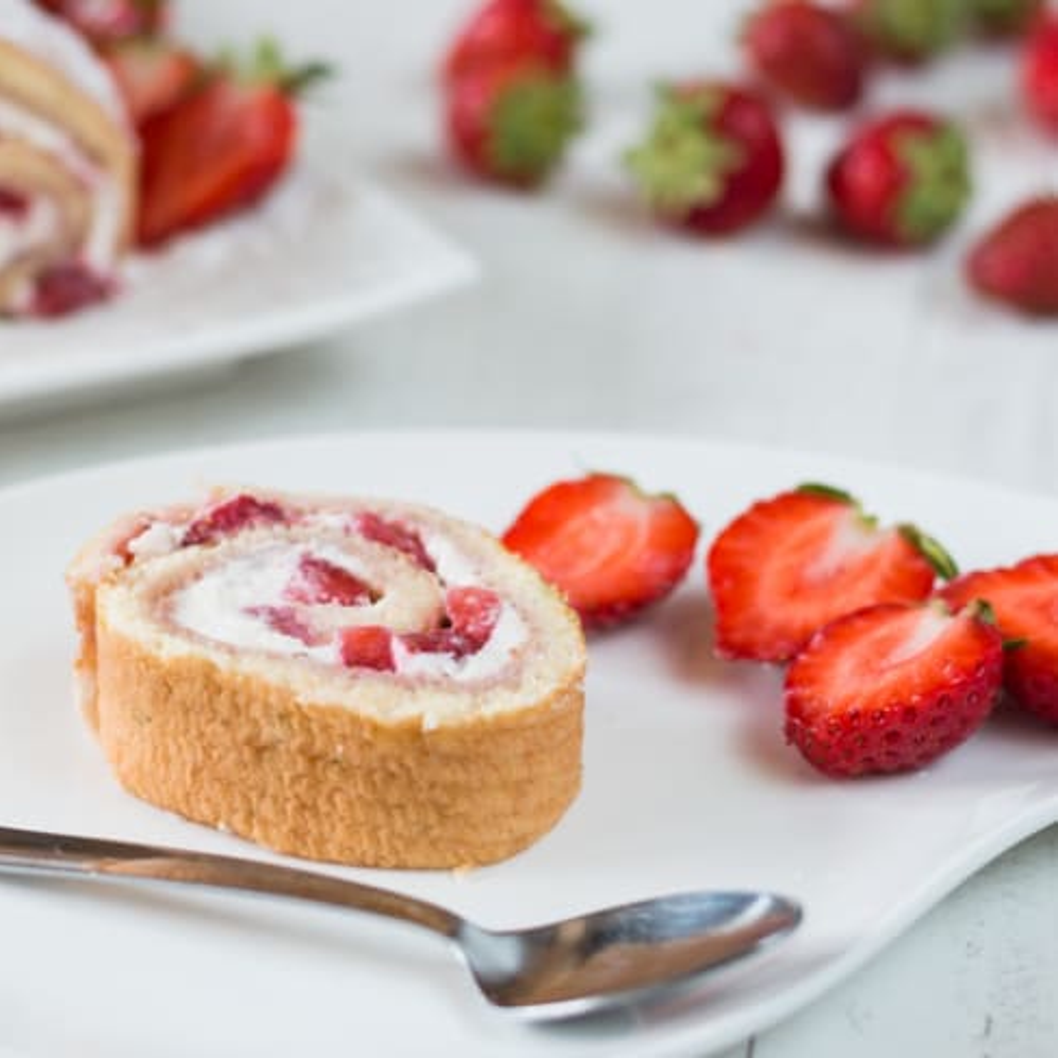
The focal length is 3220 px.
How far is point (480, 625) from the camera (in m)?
0.486
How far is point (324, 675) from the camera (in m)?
0.467
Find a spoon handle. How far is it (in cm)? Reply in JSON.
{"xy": [113, 861], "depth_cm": 45.4}
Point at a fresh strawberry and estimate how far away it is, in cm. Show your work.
Location: (809, 571)
Endpoints: (712, 597), (933, 540)
Apparent size = sqrt((933 - 712)**2 + (597 - 540)**2) = 228 px
Physical size ~ 3.7 cm
Distance from the camera = focal length * physical size / apparent size = 3220 * 3.7 / 228 = 52.3 cm
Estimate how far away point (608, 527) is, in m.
0.531
